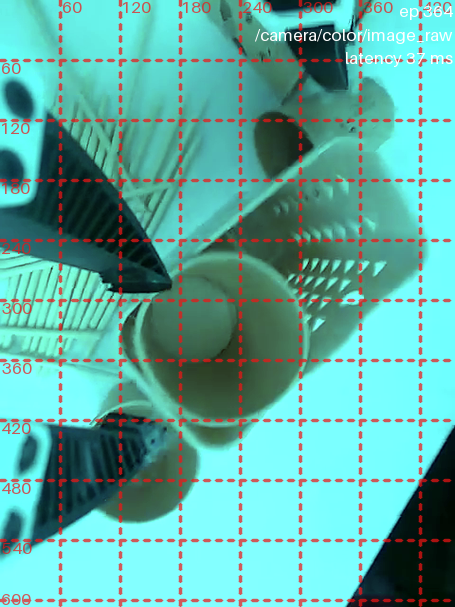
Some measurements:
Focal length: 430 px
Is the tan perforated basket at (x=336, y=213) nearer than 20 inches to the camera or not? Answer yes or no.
Yes.
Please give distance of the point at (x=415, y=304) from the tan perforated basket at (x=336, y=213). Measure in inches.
6.7
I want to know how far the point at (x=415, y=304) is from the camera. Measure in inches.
14.9
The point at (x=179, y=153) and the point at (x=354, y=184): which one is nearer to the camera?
point at (x=354, y=184)
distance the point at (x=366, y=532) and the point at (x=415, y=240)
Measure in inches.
12.0
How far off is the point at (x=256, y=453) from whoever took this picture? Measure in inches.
14.1
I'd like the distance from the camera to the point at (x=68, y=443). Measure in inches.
3.4
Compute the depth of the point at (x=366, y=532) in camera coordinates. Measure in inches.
15.5
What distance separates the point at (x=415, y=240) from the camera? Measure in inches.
8.0
